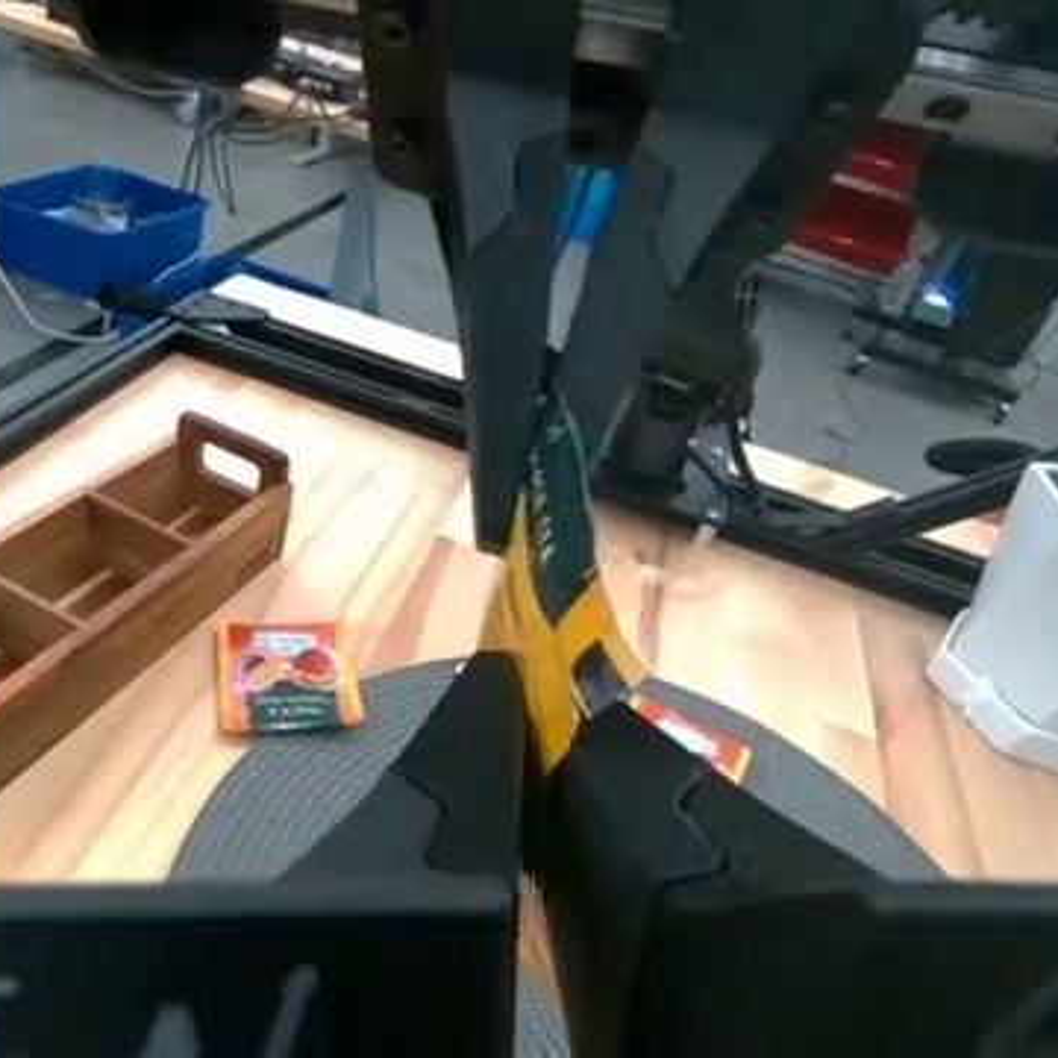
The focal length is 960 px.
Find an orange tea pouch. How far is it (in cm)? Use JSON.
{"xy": [289, 680], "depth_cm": 45.9}
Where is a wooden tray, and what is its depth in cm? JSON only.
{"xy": [13, 636], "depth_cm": 41.5}
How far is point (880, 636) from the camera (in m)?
0.628
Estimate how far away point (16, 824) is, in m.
0.368
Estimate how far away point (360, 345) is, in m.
0.805
